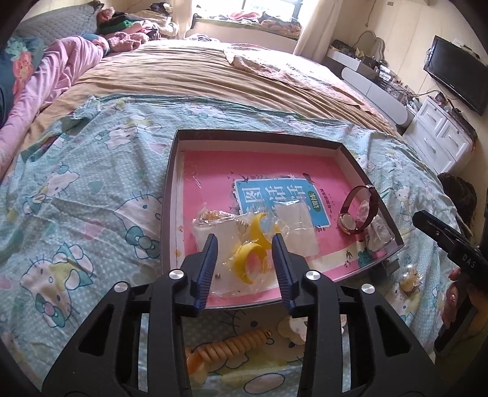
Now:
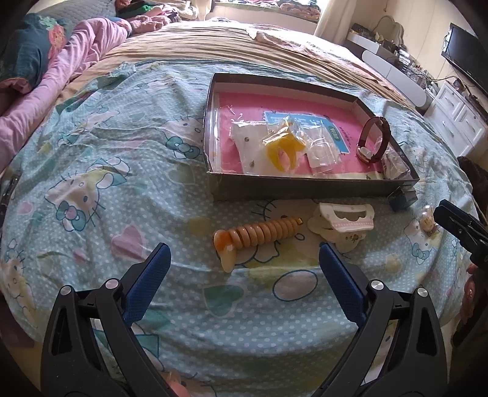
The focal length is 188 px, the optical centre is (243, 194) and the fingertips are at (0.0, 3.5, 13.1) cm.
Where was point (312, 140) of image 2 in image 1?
[288, 227]
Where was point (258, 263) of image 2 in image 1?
[230, 369]
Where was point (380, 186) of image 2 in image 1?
[359, 274]
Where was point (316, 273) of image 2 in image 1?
[283, 374]
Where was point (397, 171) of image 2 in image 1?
[381, 242]
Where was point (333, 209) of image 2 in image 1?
[304, 321]
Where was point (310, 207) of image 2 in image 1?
[280, 310]
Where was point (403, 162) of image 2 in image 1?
[388, 230]
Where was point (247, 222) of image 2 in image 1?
[216, 334]
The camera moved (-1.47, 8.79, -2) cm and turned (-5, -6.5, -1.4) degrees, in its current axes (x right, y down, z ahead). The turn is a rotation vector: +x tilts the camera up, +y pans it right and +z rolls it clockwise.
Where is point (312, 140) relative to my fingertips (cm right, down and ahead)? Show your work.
Same point in image 1: (288, 227)
Lens distortion: too large to triangulate
Estimated depth ~ 22.2 cm
Right of the camera ~ 8.8 cm
Down from the camera ~ -6.9 cm
Offset = (right, down, depth) - fingertips = (8.8, -6.9, 22.2) - (0.0, 3.5, 13.1) = (8.8, -10.4, 9.1) cm
Between the fingers? no
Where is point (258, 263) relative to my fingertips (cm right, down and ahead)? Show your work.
Same point in image 1: (230, 369)
Lens distortion: too large to triangulate
Estimated depth ~ 14.4 cm
Right of the camera ~ 1.2 cm
Down from the camera ~ 5.5 cm
Offset = (right, down, depth) - fingertips = (1.2, 5.5, 14.4) - (0.0, 3.5, 13.1) = (1.2, 2.0, 1.3) cm
Between the fingers? no
